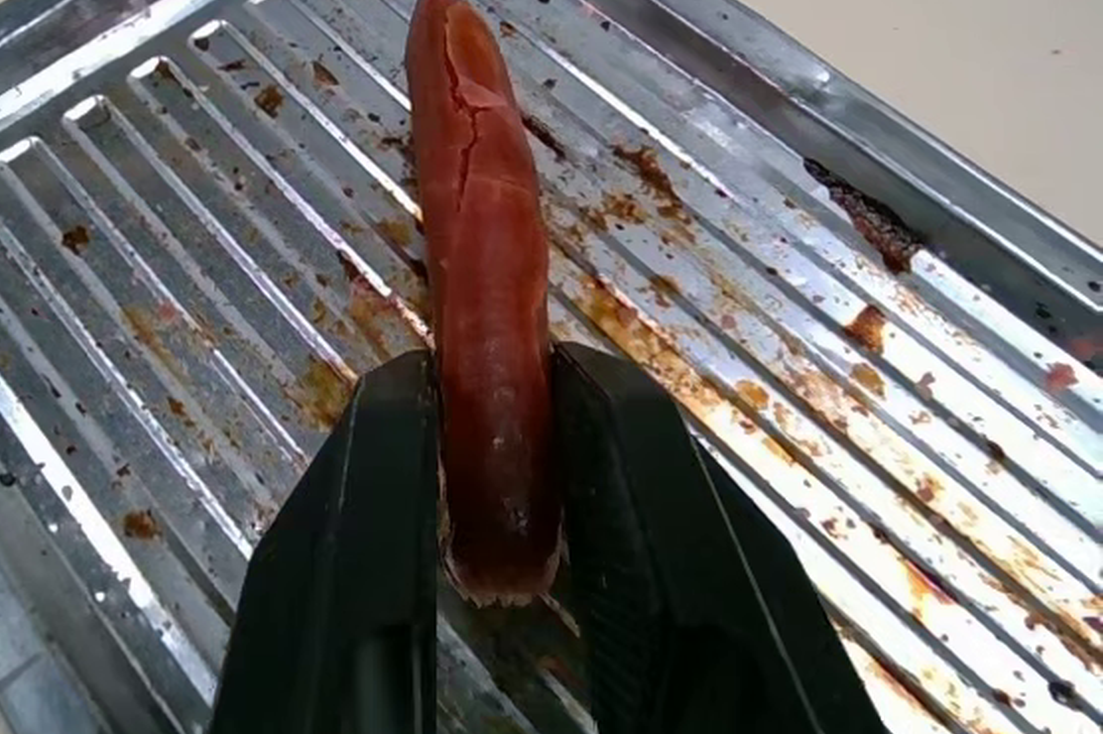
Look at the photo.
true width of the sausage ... 1.5 cm
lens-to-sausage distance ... 10.6 cm
